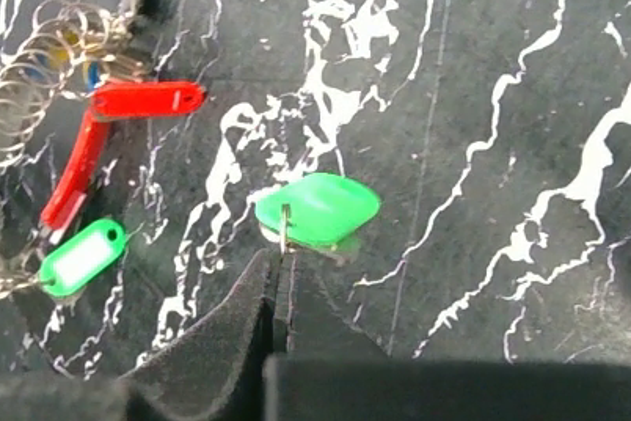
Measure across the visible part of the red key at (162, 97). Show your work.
Real size ≈ 4.9 cm
Endpoints: (92, 102), (205, 95)
Size in the image = sqrt((205 - 92)^2 + (102 - 95)^2) = 113 px
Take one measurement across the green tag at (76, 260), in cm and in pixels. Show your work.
Real size ≈ 4.7 cm
Endpoints: (43, 288), (120, 226)
Size in the image = sqrt((120 - 43)^2 + (288 - 226)^2) = 99 px
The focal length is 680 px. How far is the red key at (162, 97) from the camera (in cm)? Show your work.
Distance from the camera = focal length * real size / size in the image = 680 * 4.9 / 113 = 29.5 cm
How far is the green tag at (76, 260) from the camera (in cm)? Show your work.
Distance from the camera = focal length * real size / size in the image = 680 * 4.7 / 99 = 32.3 cm
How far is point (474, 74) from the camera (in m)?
0.232
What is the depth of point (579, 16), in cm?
21.0
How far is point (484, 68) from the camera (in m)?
0.230
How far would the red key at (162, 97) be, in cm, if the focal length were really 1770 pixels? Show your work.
Distance from the camera = focal length * real size / size in the image = 1770 * 4.9 / 113 = 76.8 cm
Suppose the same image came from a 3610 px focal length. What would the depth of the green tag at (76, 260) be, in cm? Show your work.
Distance from the camera = focal length * real size / size in the image = 3610 * 4.7 / 99 = 171.4 cm
